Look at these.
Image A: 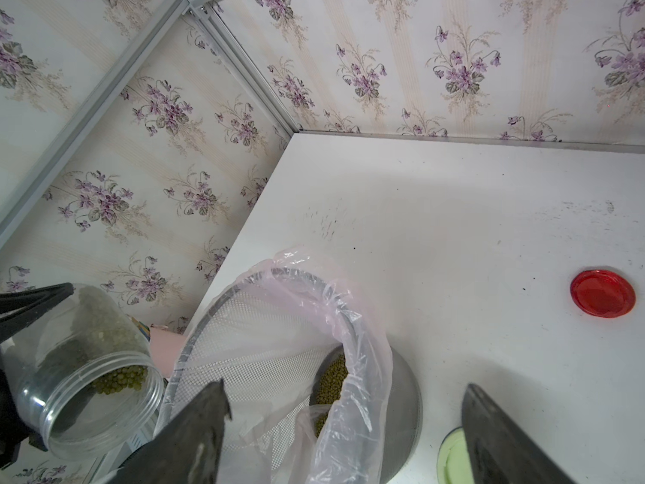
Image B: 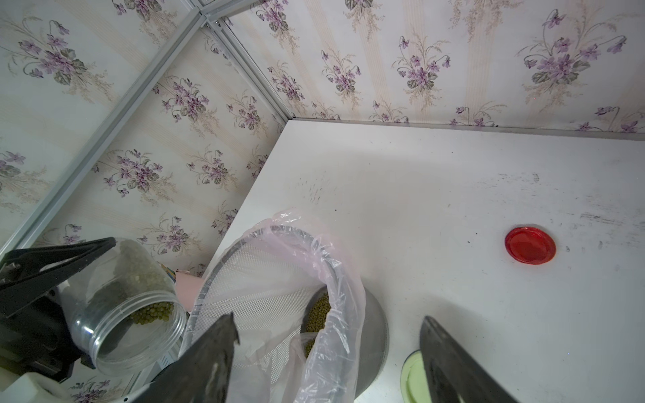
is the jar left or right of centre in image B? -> left
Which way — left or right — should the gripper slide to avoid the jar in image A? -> right
